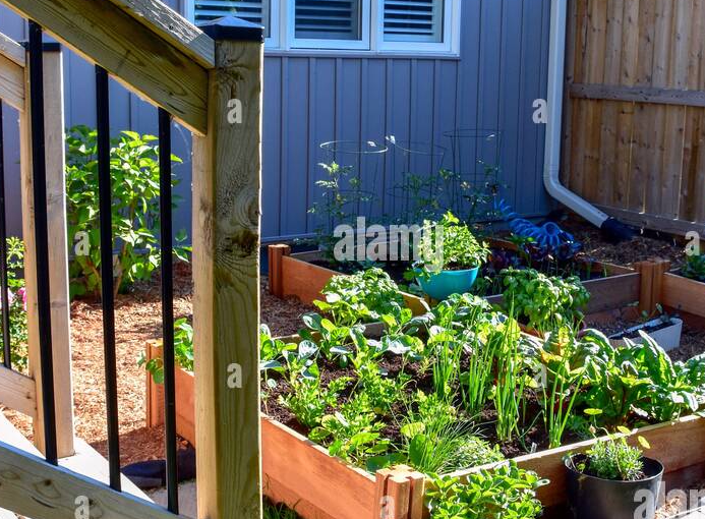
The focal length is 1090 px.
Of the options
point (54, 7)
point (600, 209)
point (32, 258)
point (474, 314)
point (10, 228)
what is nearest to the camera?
point (54, 7)

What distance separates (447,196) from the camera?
8241 mm

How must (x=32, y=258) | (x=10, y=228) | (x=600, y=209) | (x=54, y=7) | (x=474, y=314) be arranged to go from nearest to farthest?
1. (x=54, y=7)
2. (x=32, y=258)
3. (x=474, y=314)
4. (x=10, y=228)
5. (x=600, y=209)

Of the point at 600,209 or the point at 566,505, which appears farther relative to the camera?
the point at 600,209

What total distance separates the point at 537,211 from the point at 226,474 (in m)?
7.04

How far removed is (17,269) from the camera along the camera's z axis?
5347 mm

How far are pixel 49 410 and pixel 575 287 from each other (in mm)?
3427

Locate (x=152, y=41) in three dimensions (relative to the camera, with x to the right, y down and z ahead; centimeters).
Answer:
(-39, -42, 213)

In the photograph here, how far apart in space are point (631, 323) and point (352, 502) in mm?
3141

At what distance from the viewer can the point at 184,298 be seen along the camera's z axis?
6490mm

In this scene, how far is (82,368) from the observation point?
16.7 feet

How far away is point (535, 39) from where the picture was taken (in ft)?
28.8

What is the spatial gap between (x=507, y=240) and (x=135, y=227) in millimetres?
2369

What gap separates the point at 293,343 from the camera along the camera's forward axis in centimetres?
428

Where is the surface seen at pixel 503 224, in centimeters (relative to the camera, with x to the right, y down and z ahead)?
(116, -27, 834)

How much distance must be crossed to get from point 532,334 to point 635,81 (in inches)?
160

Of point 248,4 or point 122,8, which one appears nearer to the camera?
point 122,8

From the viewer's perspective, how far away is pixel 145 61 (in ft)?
6.98

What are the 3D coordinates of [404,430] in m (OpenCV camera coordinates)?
(0.17, 0.56, 3.54)

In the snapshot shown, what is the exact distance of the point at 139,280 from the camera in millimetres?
6545

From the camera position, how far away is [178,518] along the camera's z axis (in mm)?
2283

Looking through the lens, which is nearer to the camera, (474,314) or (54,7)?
(54,7)

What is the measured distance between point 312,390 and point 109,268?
5.44 feet
